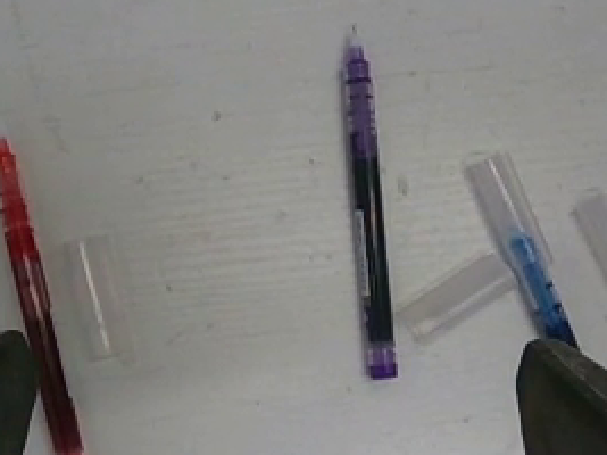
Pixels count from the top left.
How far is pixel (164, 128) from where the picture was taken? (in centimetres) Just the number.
30.6
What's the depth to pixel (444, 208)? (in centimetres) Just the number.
31.8
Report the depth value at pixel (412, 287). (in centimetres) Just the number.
31.3
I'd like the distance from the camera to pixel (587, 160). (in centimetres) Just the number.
32.8
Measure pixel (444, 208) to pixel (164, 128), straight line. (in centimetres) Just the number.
10.2
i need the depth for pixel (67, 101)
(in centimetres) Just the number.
30.2
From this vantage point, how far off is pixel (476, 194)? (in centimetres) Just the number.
32.0
